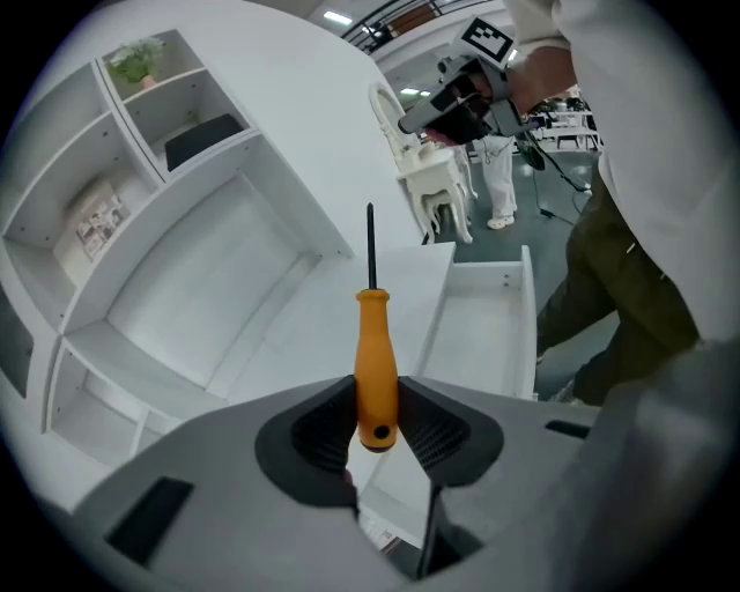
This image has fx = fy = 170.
Does the camera see the spot at pixel (347, 295) from a shorter distance than the spot at pixel (502, 158)?
Yes.
Estimate how far the spot at pixel (442, 385) lies from the orange-handled screwdriver at pixel (376, 368) in the physical scene. A rough figure will do. Reply in plain English.
It's about 4 centimeters.
Of the open white drawer at pixel (479, 319) and the orange-handled screwdriver at pixel (376, 368), which sits deeper in the scene? Reply in plain English.
Looks like the open white drawer.
